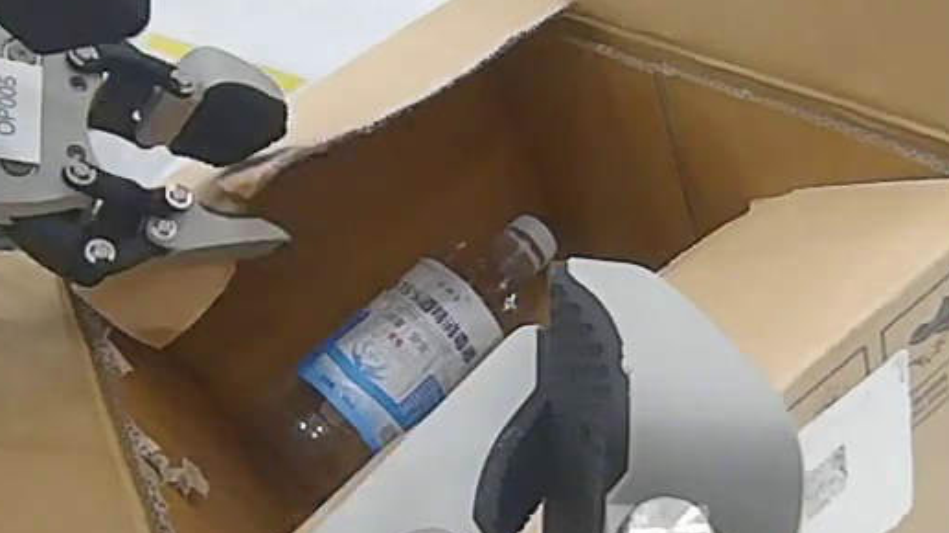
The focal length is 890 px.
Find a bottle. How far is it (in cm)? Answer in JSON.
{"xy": [409, 350], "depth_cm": 36.6}
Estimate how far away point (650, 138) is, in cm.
35.0
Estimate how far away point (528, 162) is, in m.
0.424
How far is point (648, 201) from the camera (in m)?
0.376
